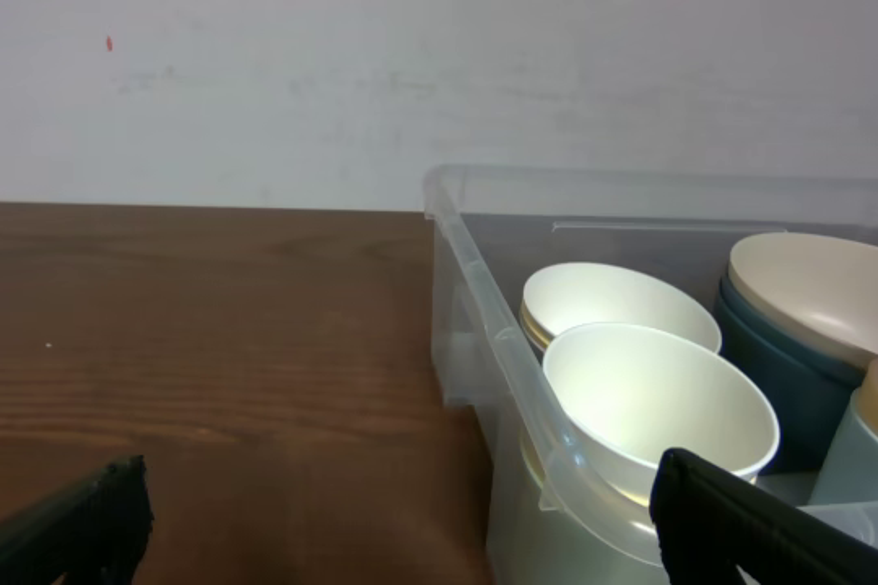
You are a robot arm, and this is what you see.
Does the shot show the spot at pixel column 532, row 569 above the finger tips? No.
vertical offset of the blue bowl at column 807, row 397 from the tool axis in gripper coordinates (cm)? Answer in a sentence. You'd move 10.7cm down.
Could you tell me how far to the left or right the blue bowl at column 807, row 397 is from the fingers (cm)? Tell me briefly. Should be 23.2cm right.
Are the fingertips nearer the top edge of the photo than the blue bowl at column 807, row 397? No.
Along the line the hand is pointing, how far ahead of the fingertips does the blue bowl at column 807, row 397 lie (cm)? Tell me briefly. 16.5cm in the pointing direction.
